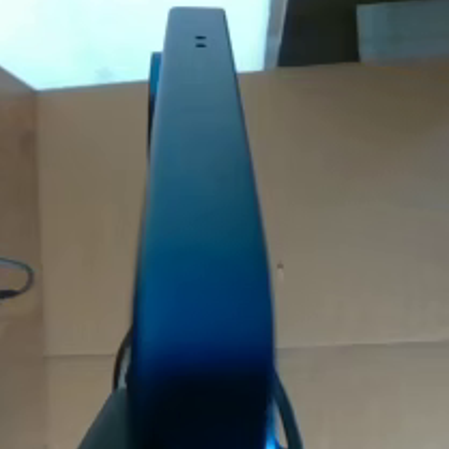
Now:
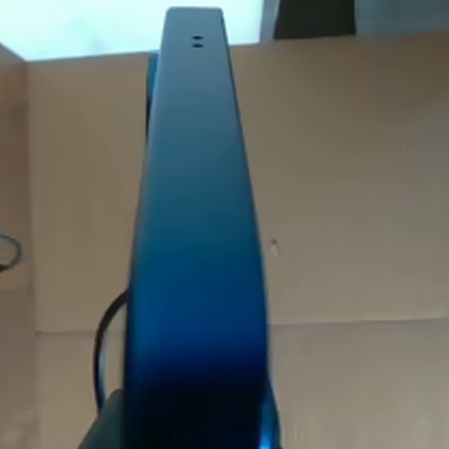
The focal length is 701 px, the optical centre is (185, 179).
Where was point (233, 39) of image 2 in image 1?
[238, 67]
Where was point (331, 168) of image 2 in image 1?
[337, 192]
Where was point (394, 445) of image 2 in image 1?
out of view
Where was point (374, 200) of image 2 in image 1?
[380, 224]
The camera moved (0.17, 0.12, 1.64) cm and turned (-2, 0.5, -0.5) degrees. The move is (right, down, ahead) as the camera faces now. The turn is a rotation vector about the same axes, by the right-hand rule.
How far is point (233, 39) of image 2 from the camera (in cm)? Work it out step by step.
Match in image 1: (238, 67)
Lens distortion: small
With the camera's turn undone = (238, 67) rotated by (2, -0.5, 0.5) degrees = (233, 42)
Parallax in y = 42 - 39 = 3 px, too small to triangulate
Estimated depth: about 101.6 cm
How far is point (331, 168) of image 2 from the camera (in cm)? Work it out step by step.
Match in image 1: (337, 192)
Lens distortion: small
With the camera's turn undone = (337, 192) rotated by (2, -0.5, 0.5) degrees = (331, 169)
Parallax in y = 169 - 168 = 1 px, too small to triangulate
Estimated depth: about 100.5 cm
